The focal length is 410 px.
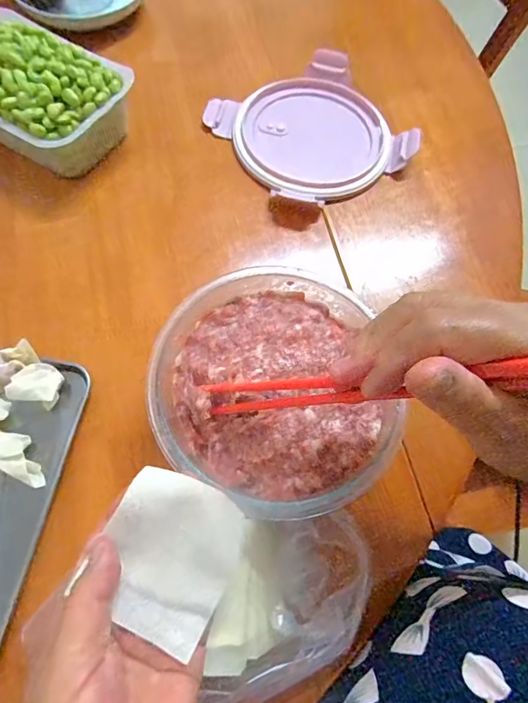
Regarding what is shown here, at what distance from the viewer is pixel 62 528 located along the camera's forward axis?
0.28 meters

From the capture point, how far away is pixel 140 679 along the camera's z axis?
196 mm

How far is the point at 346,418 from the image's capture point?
27.0 cm

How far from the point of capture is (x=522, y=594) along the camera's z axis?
23.7 centimetres

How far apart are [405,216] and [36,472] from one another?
39.4 cm

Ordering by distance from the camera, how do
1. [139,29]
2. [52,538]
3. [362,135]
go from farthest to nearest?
[139,29] > [362,135] > [52,538]

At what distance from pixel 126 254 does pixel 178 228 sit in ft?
0.19

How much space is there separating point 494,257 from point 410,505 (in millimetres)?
253

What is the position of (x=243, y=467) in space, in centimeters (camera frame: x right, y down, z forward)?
(-1.3, 7.6, 26.8)

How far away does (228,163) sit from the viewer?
1.380ft

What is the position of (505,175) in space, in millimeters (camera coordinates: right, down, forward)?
(256, -187, 435)

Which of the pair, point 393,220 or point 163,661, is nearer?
point 163,661

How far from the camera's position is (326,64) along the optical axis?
1.527 feet

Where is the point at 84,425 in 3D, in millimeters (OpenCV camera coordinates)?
(-135, 56, 310)

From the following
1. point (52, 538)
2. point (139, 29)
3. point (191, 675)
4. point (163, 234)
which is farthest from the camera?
point (139, 29)

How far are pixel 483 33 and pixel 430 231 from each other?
80.7 cm

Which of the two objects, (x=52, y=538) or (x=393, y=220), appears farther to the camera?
(x=393, y=220)

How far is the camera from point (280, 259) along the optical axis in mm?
384

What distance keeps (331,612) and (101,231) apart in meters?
0.36

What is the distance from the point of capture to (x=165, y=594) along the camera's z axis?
210 mm

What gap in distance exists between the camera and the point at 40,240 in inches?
14.75

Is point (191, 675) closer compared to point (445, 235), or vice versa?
point (191, 675)

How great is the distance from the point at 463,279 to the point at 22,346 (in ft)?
1.27
